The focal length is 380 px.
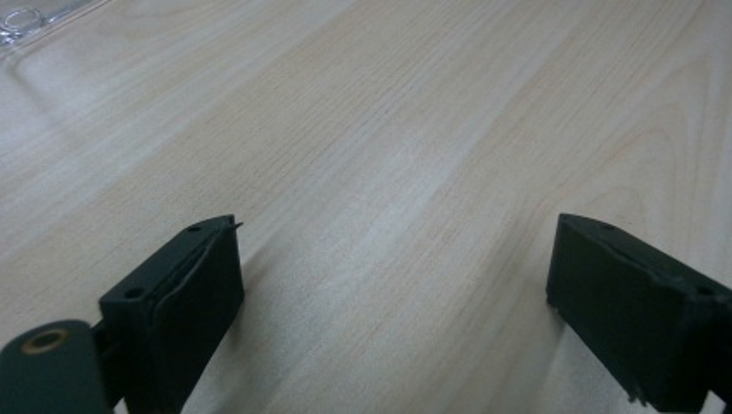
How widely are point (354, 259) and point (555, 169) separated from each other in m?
0.072

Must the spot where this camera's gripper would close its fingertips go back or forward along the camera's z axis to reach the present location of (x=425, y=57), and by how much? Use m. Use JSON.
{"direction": "forward", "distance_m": 0.033}

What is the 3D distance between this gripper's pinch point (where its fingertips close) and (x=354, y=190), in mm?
19

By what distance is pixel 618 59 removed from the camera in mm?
147

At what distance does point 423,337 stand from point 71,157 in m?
0.124

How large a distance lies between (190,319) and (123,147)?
0.085m

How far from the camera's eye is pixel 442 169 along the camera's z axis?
12.1 centimetres

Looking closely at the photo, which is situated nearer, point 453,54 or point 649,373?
point 649,373

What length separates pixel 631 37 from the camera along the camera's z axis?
15.4 centimetres

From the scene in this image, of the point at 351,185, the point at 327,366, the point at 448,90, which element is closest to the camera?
the point at 327,366

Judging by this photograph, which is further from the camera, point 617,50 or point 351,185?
point 617,50

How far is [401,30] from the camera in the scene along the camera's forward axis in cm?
15.4

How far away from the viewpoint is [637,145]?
4.98 inches

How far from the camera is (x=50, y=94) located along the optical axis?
0.134 metres

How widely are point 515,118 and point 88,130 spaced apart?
147 millimetres

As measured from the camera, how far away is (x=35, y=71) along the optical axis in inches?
5.50

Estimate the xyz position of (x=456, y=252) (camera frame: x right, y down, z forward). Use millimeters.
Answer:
(26, 13, 108)

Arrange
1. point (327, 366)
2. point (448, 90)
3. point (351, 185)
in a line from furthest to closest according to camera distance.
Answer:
1. point (448, 90)
2. point (351, 185)
3. point (327, 366)

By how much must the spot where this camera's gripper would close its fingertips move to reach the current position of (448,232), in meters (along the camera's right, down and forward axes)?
(0.015, 0.000, -0.003)

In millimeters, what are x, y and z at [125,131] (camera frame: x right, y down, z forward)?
(-82, -26, 126)

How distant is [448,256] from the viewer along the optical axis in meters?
0.107

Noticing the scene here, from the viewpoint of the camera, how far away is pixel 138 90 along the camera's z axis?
136 mm

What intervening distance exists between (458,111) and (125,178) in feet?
0.370

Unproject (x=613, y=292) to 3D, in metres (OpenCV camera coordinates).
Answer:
(0.048, 0.016, 0.071)

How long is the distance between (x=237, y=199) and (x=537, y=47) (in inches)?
5.11

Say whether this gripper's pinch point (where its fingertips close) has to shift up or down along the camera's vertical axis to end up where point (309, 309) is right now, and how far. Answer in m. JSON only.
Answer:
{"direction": "down", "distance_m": 0.020}

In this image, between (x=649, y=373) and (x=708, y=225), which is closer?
(x=649, y=373)
